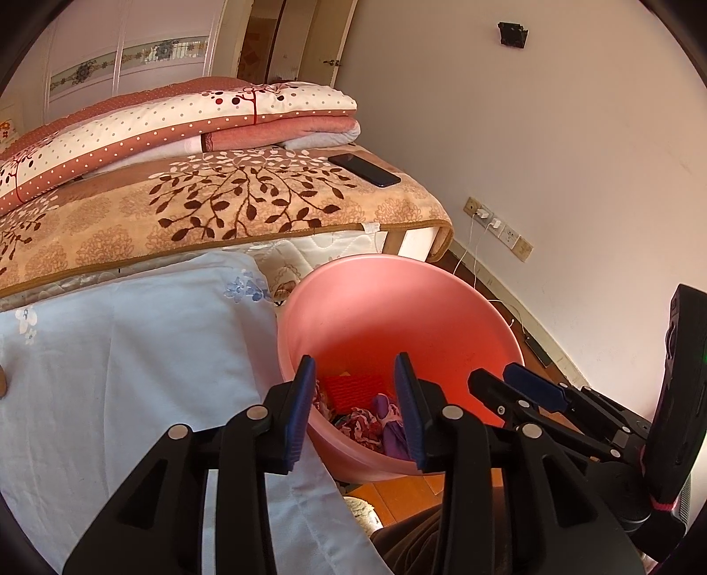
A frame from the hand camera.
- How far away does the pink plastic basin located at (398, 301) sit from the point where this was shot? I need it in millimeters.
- 316 millimeters
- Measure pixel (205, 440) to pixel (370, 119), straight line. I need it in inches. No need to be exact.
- 85 inches
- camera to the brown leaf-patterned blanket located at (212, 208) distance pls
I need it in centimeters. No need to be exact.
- 34 centimeters
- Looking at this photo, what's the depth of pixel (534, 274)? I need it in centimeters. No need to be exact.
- 103 centimeters
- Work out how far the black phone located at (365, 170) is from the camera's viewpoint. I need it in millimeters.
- 513 millimeters
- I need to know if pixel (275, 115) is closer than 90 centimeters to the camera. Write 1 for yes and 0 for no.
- 1
